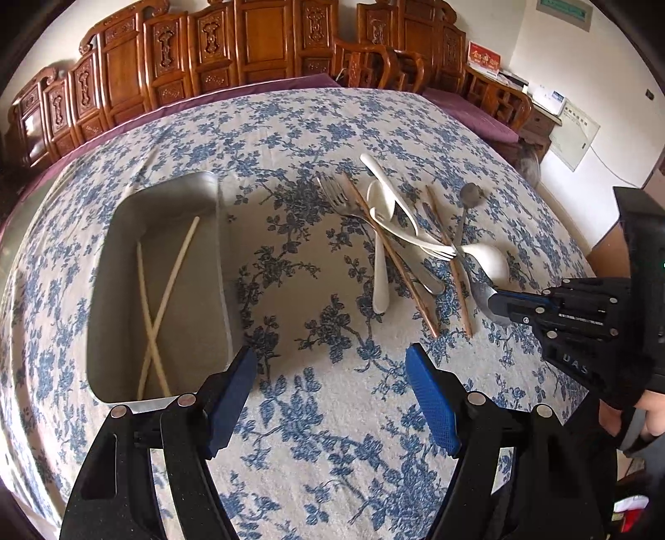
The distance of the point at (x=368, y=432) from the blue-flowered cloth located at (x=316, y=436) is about 3.8 cm.
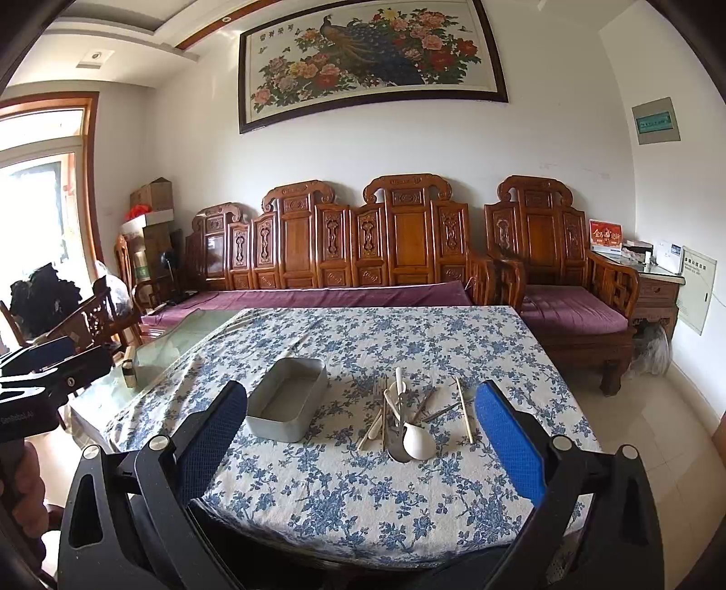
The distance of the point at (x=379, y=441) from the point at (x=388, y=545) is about 19.7 cm.
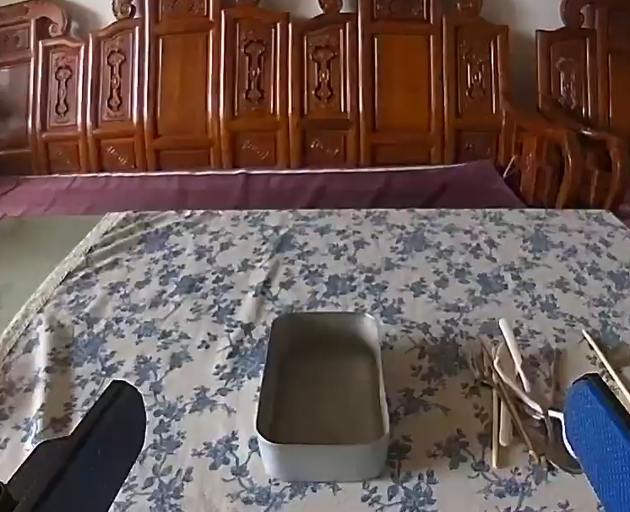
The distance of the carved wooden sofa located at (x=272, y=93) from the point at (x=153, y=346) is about 113.6 cm.
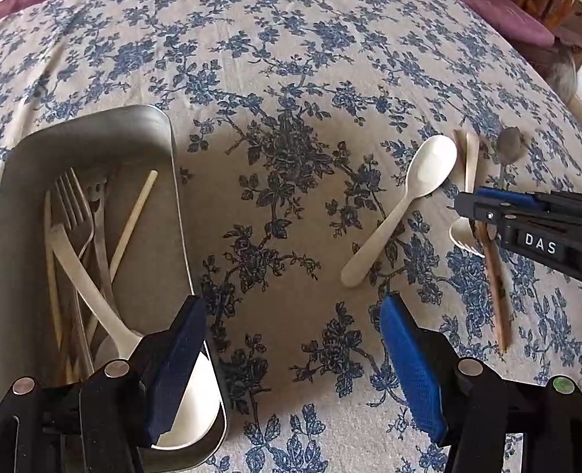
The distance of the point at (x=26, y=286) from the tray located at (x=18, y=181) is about 7.0 cm.
